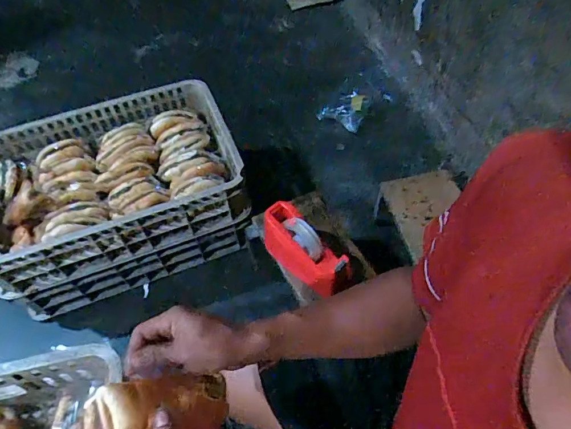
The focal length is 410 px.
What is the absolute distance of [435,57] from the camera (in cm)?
119.6

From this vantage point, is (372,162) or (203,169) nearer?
(203,169)

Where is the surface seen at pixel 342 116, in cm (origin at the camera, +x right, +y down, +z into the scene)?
(18.2, -31.1, 129.8)

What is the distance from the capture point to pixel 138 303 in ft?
3.55

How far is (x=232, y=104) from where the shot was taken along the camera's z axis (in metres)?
1.33

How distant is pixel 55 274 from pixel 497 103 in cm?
110.3

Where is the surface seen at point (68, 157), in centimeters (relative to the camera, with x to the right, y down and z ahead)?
(-55.7, -14.5, 104.8)

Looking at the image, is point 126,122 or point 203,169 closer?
point 203,169

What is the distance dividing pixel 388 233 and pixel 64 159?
84.8 centimetres

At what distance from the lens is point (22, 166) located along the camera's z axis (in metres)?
1.08

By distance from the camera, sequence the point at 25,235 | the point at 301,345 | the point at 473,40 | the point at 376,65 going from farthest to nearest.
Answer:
the point at 376,65 > the point at 473,40 > the point at 25,235 > the point at 301,345

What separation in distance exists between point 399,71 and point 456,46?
0.19 meters

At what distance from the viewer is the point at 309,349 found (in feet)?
1.50

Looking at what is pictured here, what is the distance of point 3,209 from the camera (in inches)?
39.76

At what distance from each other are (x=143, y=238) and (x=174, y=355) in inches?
21.96

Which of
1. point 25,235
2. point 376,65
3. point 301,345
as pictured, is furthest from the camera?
point 376,65

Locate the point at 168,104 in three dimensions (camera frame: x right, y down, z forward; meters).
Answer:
(-0.322, -0.303, 1.124)

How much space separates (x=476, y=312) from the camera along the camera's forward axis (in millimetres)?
287

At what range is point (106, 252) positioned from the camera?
909mm

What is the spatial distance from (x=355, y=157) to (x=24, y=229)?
968 millimetres

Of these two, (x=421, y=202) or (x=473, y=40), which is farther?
(x=473, y=40)

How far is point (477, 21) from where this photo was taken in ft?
3.34

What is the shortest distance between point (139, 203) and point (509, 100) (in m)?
0.89
